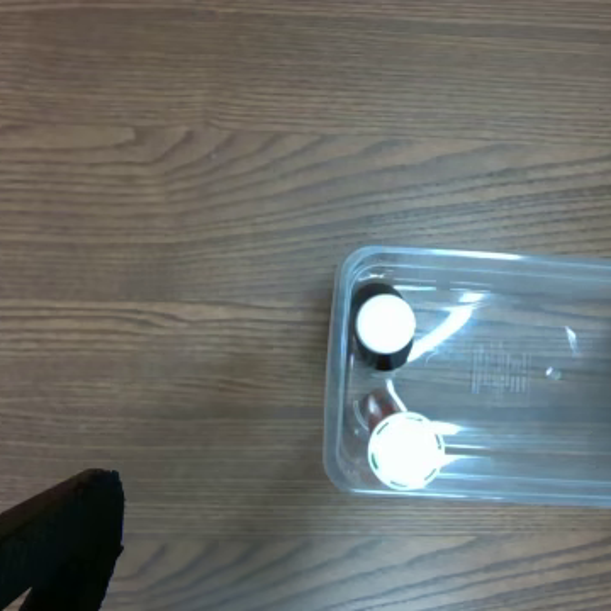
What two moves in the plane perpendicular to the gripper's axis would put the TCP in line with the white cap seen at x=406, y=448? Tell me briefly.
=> Go 1.0 centimeters right and 9.0 centimeters down.
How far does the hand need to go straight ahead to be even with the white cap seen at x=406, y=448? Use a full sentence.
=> The approach depth from the fingertips to the white cap seen at x=406, y=448 is about 12.0 centimeters.
